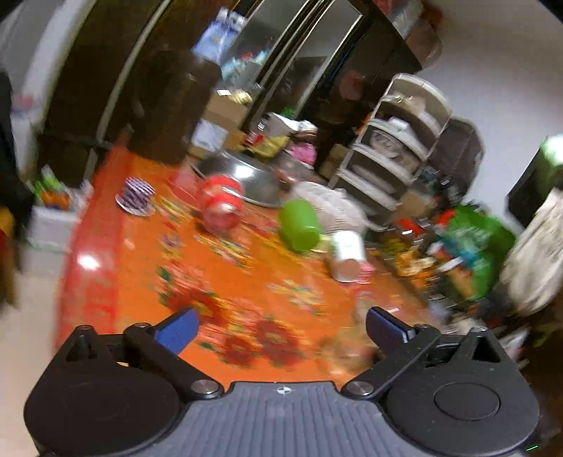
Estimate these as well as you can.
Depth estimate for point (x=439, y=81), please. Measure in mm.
Maybe 1293 mm.
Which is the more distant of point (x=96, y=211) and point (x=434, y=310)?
Point (x=434, y=310), I'd say.
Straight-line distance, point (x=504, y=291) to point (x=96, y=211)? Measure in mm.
About 1255 mm.
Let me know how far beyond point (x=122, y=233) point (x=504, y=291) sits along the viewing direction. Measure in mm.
About 509 mm further away.
